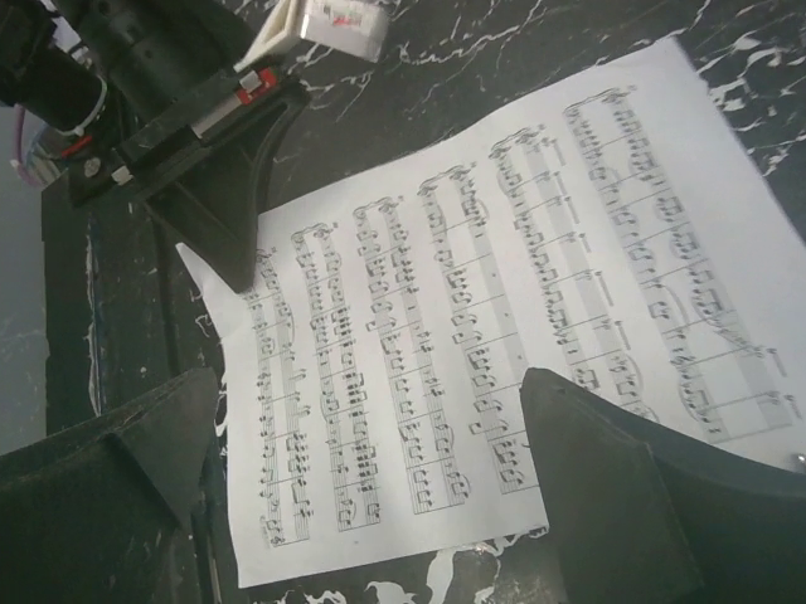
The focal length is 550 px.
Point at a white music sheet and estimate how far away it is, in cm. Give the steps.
Position in the image: (572, 244)
Opposite edges: (226, 362), (800, 243)
Apparent size = sqrt((800 - 226)^2 + (362 - 243)^2) = 586 px
Real size: about 29.7 cm
Distance from the camera = focal length * real size / apparent size = 550 * 29.7 / 586 = 27.9 cm
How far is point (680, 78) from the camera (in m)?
0.266
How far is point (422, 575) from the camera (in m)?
0.246
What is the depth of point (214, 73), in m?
0.272
